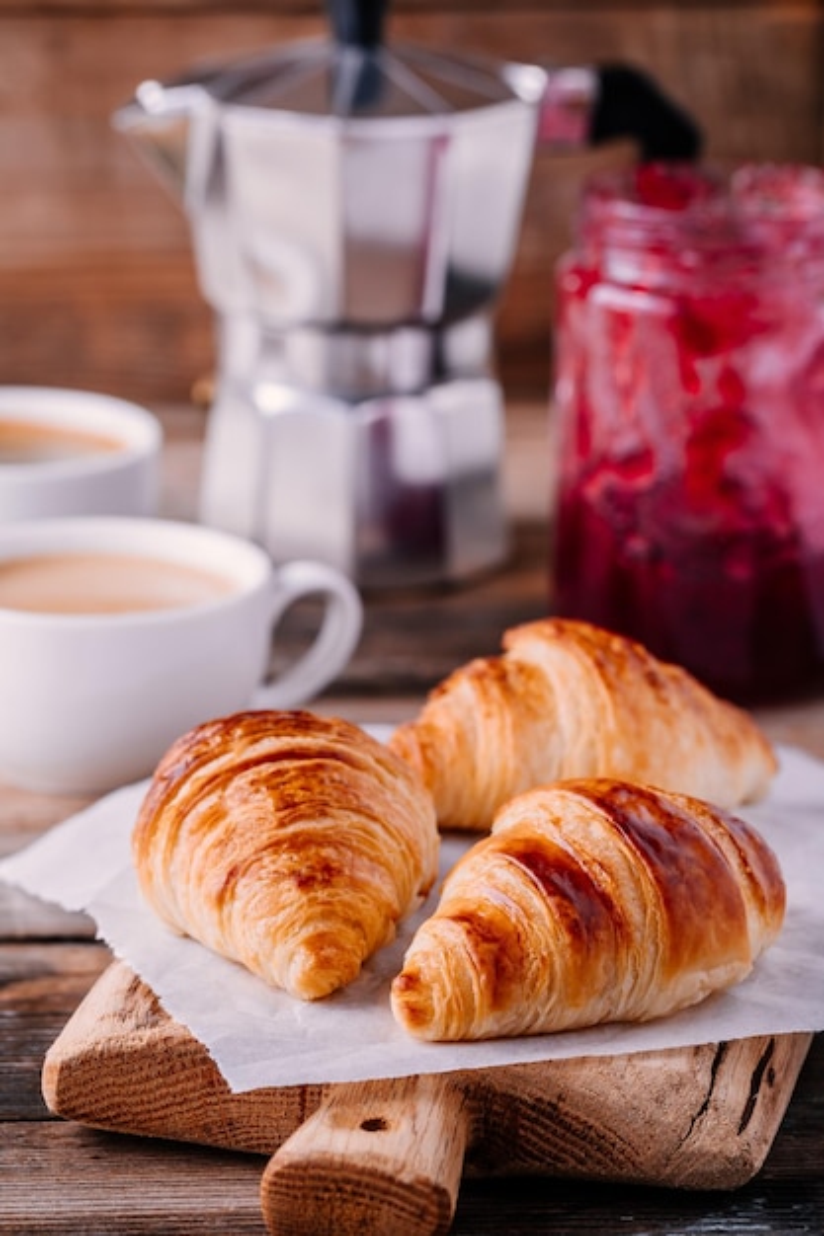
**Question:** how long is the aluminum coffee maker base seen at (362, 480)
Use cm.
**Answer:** Roughly 9.6 cm

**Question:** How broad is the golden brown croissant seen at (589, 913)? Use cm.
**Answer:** Roughly 5.3 cm

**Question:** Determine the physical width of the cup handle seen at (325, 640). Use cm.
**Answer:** Roughly 2.5 cm

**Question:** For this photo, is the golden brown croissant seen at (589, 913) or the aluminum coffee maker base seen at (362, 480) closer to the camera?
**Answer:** The golden brown croissant

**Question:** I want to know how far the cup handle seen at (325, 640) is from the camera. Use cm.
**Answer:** Roughly 87.1 cm

